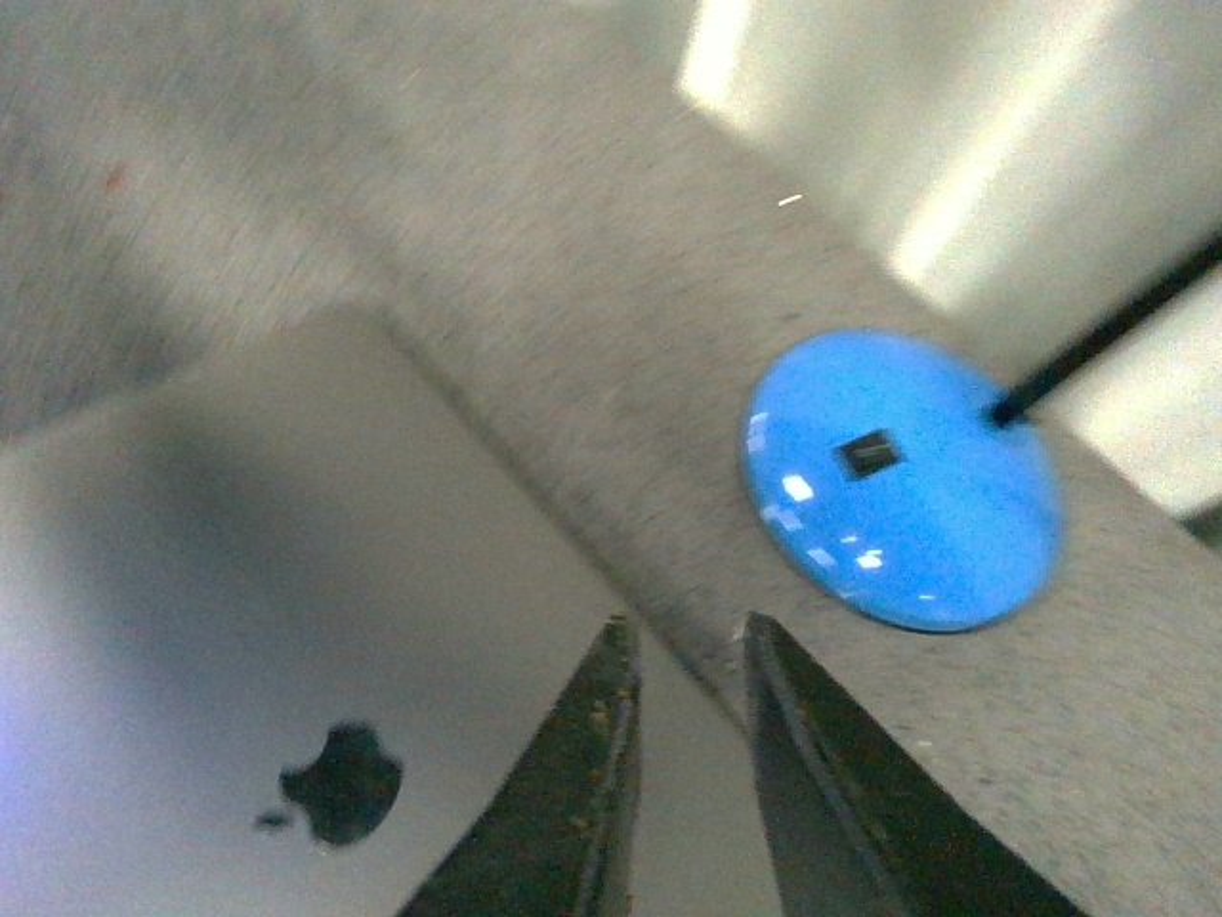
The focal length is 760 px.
[request] Width of the blue lamp shade please.
[reply] about 0.135m
[request] depth of the blue lamp shade
[reply] about 0.284m
